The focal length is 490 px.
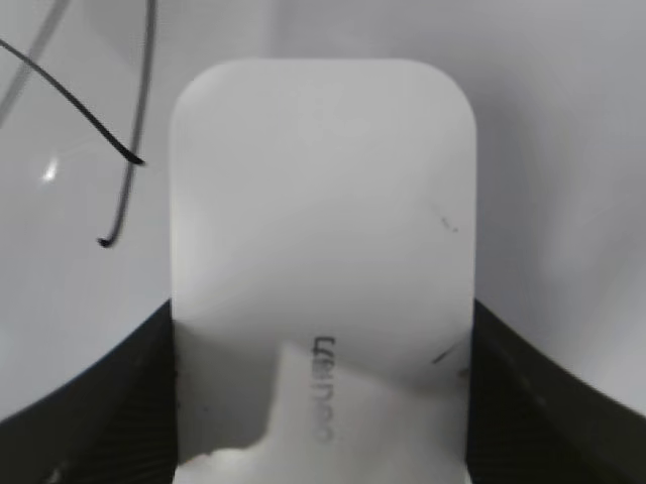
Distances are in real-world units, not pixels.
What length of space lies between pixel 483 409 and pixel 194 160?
73mm

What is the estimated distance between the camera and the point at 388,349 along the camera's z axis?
0.10m

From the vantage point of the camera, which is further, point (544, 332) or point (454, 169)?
point (544, 332)

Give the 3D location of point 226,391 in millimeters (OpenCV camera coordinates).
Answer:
(-20, 34, 101)

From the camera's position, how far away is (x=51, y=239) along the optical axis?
0.18 meters

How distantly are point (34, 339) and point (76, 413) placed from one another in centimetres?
14.5

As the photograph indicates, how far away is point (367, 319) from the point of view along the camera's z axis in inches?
3.88

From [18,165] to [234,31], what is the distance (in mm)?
93

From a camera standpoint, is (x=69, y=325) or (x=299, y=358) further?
(x=69, y=325)

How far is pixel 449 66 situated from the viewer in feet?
0.52

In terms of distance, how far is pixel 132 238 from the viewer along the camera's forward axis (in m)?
0.18

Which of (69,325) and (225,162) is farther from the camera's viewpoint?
(69,325)

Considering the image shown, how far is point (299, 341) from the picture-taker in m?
0.10

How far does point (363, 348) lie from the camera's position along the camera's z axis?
9.9 cm

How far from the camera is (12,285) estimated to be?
0.624 feet

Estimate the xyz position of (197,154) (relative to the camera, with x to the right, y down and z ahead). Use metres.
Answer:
(-0.025, -0.014, 0.097)

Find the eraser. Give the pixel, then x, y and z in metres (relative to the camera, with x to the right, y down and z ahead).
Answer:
(323, 223), at (0.000, 0.000, 0.097)

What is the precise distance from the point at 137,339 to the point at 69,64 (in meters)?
0.12
